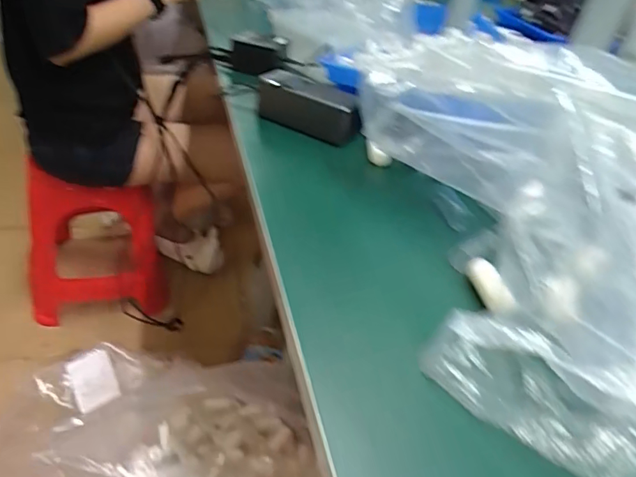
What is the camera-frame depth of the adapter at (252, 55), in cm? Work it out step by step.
Opposite edges: (230, 59), (281, 59)
Actual size across the line of sight ≈ 8.1 cm
Apparent size = 281 − 230 = 51 px
Focal length ≈ 470 px
Distance = focal length × actual size ÷ apparent size = 470 × 8.1 ÷ 51 = 74.6 cm
